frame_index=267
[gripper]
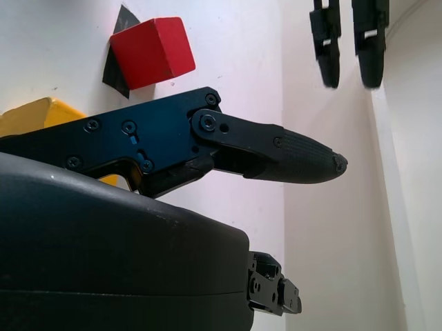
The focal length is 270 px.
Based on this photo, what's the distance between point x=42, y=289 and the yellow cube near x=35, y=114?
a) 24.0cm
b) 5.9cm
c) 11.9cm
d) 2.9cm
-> c) 11.9cm
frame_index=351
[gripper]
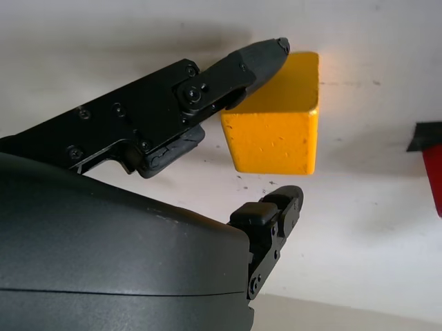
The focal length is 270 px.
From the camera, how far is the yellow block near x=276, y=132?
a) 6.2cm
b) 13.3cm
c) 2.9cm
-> b) 13.3cm
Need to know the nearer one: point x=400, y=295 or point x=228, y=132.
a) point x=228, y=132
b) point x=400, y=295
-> a) point x=228, y=132
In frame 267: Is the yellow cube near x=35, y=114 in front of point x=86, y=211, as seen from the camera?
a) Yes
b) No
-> b) No
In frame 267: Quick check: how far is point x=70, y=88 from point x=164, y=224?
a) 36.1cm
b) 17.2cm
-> b) 17.2cm
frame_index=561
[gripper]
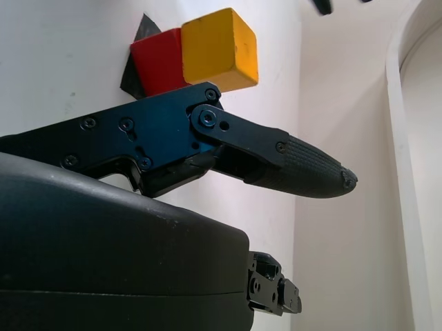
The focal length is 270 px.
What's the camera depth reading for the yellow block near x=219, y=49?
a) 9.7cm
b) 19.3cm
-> b) 19.3cm
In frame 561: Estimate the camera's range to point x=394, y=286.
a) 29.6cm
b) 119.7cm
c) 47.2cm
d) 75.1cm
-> c) 47.2cm
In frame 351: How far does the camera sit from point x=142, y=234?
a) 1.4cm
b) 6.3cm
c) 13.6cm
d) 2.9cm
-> b) 6.3cm
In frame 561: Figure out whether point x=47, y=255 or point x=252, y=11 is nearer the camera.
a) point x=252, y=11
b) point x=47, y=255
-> b) point x=47, y=255
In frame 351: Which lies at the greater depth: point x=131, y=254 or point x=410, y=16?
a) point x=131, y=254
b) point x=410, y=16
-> b) point x=410, y=16
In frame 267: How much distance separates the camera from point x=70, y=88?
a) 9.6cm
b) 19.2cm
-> b) 19.2cm
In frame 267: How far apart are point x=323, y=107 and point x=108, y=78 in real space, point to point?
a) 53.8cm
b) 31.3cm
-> a) 53.8cm
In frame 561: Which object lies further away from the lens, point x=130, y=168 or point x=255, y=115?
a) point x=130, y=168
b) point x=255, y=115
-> b) point x=255, y=115
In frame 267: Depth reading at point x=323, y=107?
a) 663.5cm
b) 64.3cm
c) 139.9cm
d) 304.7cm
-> b) 64.3cm
